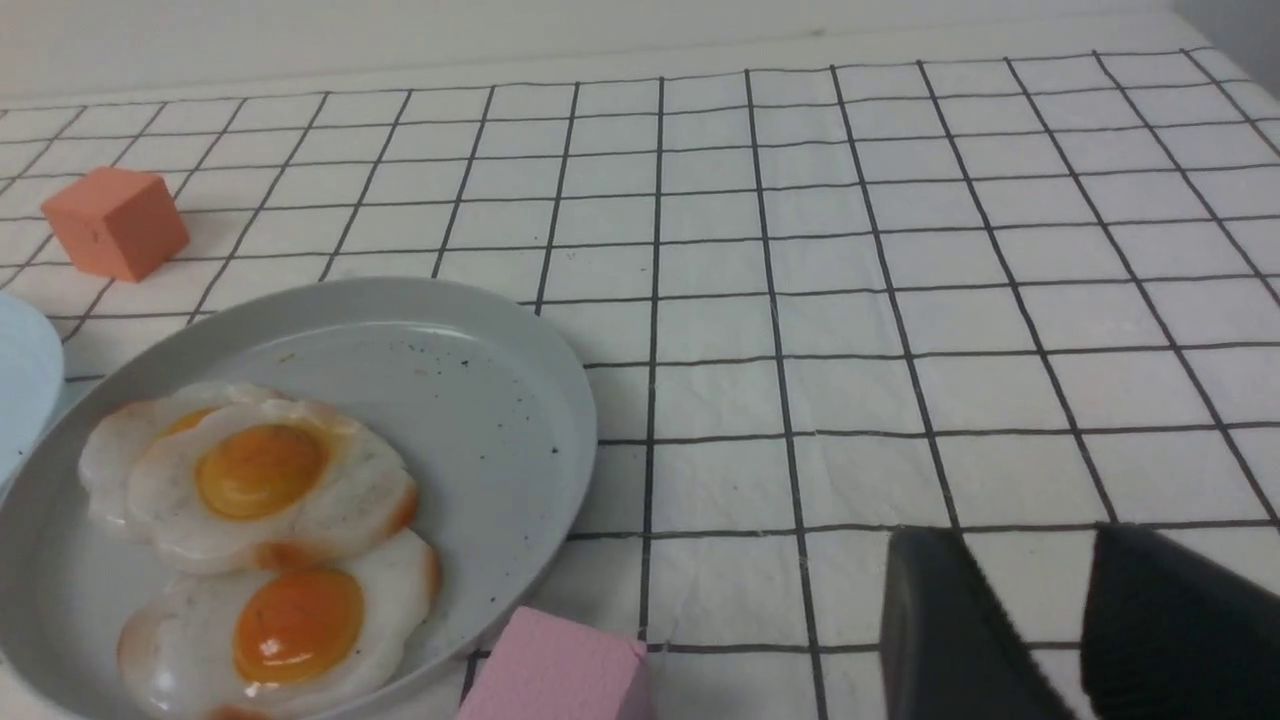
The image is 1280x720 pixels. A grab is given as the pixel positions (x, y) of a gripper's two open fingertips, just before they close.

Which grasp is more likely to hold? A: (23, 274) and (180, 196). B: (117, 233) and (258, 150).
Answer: A

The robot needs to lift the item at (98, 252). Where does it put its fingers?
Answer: [[49, 293], [184, 192]]

